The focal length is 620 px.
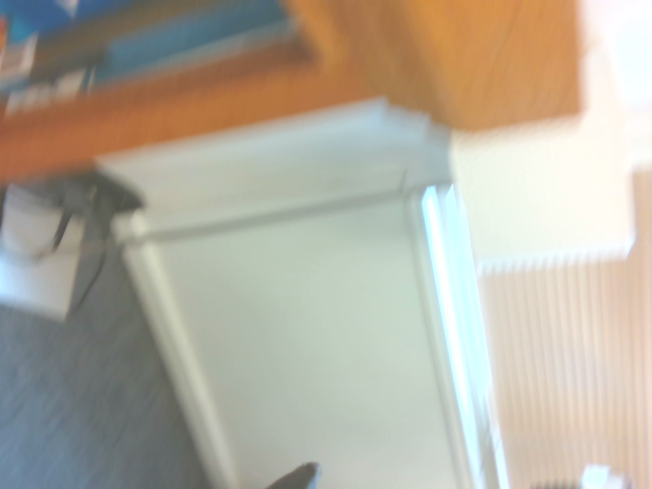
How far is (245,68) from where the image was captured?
1.146 ft

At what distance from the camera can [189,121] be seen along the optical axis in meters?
0.378

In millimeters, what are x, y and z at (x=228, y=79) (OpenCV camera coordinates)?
(-57, -91, 355)

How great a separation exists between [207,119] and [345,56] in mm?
103

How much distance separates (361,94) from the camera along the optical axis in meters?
0.335

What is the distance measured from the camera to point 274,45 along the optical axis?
0.340m

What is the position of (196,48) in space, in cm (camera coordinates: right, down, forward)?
(-7.4, -10.7, 35.2)

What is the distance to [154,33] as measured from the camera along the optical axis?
348 millimetres

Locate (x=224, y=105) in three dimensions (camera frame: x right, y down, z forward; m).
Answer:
(-0.060, -0.078, 0.363)

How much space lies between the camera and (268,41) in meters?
0.340

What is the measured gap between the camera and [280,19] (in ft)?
1.094

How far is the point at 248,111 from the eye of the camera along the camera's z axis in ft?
1.185

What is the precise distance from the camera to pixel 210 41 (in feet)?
1.139
